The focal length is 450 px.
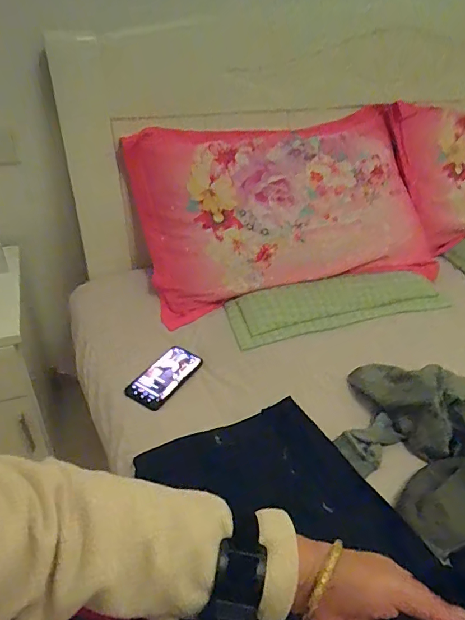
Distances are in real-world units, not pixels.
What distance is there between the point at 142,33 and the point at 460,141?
91.8 centimetres

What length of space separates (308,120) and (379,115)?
205 millimetres

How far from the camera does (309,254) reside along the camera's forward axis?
1.02 meters

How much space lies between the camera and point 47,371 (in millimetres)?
1359

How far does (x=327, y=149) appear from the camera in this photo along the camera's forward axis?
3.465ft

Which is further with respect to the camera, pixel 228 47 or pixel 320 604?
pixel 228 47

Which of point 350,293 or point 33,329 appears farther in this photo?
point 33,329

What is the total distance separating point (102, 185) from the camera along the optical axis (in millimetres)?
1329

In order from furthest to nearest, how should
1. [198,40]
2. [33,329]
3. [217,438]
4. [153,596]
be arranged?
[33,329]
[217,438]
[198,40]
[153,596]

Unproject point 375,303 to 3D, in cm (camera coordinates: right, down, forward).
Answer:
(32.4, -1.5, 102.1)

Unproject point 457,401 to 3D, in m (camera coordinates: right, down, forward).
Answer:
(0.362, 0.147, 0.723)

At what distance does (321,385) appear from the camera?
2.838 ft

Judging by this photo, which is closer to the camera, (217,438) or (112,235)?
(217,438)

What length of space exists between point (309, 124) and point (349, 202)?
20.3cm

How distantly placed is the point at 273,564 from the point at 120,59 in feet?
2.47

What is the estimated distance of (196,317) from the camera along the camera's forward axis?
39.52 inches

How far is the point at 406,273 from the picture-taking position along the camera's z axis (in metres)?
1.05

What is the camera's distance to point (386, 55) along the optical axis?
939mm

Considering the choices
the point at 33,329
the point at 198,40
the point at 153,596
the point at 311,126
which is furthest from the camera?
the point at 33,329

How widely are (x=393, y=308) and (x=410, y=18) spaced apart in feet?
1.93

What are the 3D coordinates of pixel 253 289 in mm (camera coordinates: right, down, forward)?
(47, -46, 1001)

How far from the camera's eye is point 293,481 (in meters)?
0.68

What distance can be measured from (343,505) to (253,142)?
73.4cm
